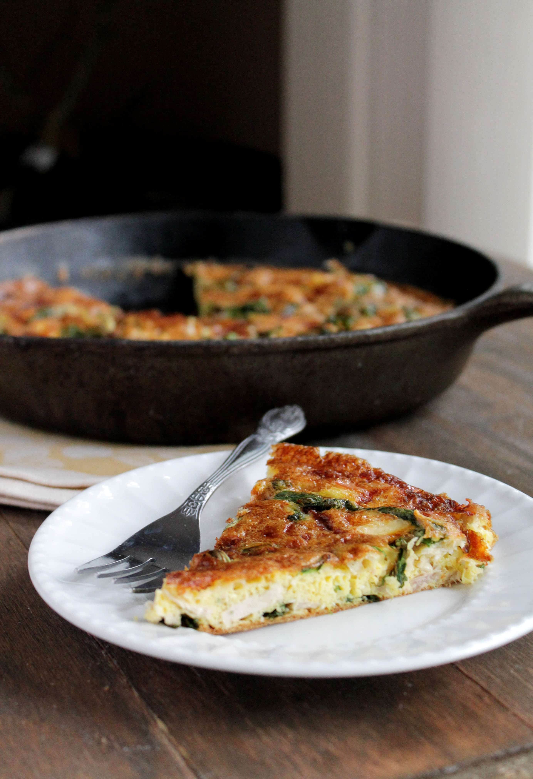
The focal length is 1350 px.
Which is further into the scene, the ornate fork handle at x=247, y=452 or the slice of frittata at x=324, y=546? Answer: From the camera's viewpoint, the farther of the ornate fork handle at x=247, y=452 and the slice of frittata at x=324, y=546 is the ornate fork handle.
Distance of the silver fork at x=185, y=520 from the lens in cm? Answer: The camera is separated from the silver fork at x=185, y=520 by 49.8 cm.
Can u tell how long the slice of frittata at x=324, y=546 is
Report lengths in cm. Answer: The span of the slice of frittata at x=324, y=546 along its longest direction is 11.7 cm.
